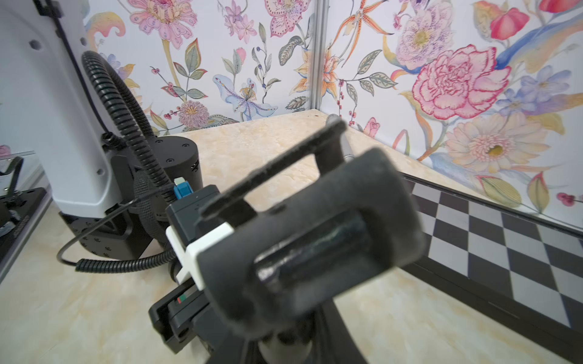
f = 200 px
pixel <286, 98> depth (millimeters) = 747
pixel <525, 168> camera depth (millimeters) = 344
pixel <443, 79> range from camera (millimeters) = 414
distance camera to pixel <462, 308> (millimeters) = 228
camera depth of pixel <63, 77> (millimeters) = 152
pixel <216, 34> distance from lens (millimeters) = 569
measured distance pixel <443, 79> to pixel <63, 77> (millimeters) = 566
